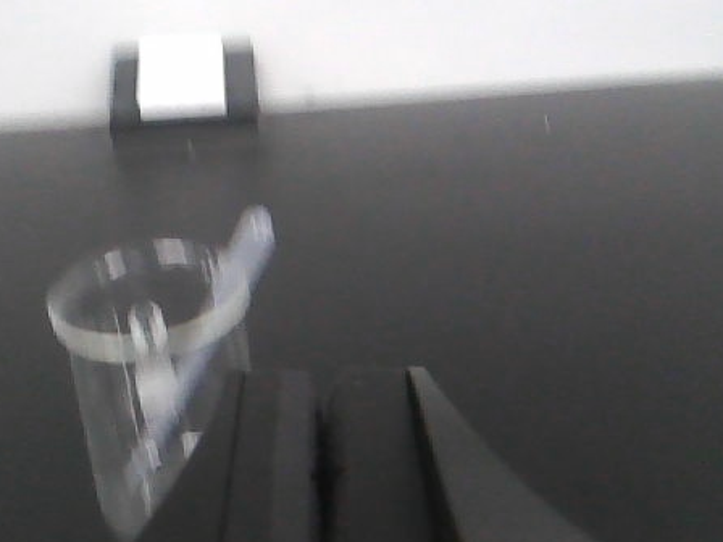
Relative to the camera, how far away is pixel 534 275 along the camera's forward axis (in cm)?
52.3

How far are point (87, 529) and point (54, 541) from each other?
0.045 ft

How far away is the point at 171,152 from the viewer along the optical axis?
29.78 inches

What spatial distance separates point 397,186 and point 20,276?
0.30 m

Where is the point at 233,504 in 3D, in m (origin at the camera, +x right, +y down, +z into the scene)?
(-0.014, 0.025, 0.086)

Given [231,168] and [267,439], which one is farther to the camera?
[231,168]

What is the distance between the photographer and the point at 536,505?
84 mm

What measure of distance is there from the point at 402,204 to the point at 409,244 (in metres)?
0.07

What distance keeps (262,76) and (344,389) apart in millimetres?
810

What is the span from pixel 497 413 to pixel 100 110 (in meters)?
0.64

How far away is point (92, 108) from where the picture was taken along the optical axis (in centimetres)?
86.6

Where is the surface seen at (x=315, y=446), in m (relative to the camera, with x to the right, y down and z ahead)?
(-0.006, 0.021, 0.097)

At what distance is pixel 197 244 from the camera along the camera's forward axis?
580 mm

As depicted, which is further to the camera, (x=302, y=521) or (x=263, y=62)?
(x=263, y=62)

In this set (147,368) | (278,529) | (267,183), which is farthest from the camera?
(267,183)

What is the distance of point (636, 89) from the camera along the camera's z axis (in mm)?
884

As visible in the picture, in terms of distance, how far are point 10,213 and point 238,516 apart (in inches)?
24.70

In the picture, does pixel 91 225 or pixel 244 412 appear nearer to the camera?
pixel 244 412

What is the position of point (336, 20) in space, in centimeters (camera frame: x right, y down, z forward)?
(-2.7, -27.5, 85.4)

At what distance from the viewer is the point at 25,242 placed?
592mm

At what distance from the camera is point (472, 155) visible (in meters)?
0.73

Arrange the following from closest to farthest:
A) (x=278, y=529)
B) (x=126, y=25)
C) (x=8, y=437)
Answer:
(x=278, y=529)
(x=8, y=437)
(x=126, y=25)

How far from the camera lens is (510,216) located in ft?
1.98
